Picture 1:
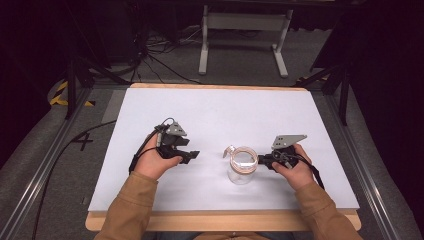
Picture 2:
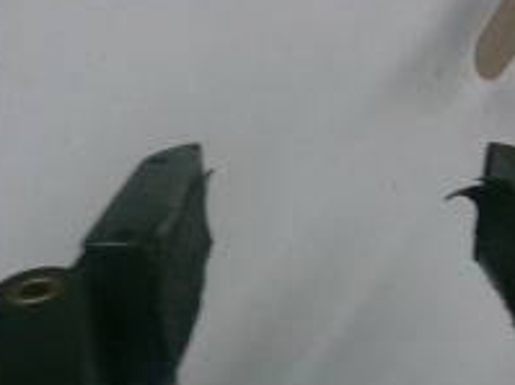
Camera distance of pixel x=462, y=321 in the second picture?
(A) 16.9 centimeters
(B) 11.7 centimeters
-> (A) 16.9 centimeters
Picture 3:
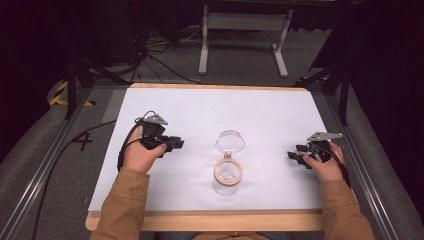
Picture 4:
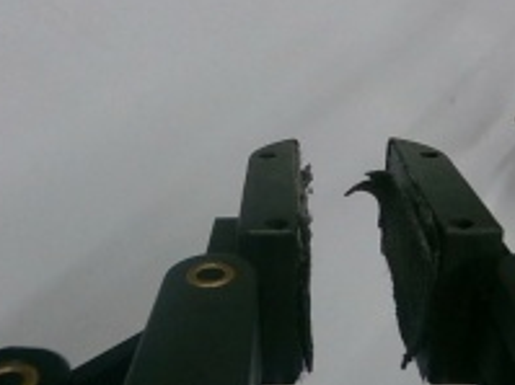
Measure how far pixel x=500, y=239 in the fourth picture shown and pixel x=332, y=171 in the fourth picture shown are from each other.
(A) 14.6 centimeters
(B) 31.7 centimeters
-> (A) 14.6 centimeters
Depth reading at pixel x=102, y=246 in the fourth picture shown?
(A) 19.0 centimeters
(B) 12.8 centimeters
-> (A) 19.0 centimeters
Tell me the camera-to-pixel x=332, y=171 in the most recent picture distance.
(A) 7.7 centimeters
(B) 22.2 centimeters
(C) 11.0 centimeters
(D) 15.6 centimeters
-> (B) 22.2 centimeters
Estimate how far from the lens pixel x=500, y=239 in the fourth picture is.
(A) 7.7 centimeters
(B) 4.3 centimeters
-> (A) 7.7 centimeters
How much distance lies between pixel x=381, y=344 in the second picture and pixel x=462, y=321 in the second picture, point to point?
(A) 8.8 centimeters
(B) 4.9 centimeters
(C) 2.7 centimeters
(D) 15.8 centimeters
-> (C) 2.7 centimeters
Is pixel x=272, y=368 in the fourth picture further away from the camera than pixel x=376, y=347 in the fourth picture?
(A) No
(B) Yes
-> (A) No
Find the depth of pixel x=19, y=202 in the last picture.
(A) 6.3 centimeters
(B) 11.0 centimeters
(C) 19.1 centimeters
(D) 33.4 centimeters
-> (C) 19.1 centimeters
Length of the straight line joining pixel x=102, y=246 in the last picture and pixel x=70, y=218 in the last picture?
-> 1.5 centimeters
